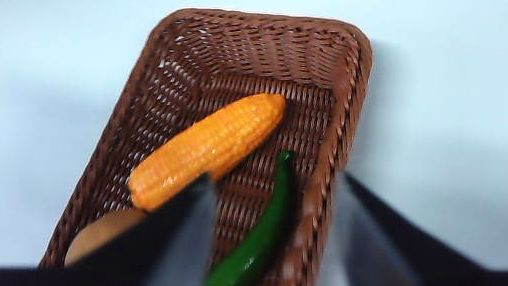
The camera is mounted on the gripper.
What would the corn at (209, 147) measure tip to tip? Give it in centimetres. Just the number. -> 13.3
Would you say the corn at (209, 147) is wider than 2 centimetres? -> yes
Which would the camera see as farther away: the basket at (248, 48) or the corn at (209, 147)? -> basket
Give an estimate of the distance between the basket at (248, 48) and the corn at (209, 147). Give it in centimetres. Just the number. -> 9.8
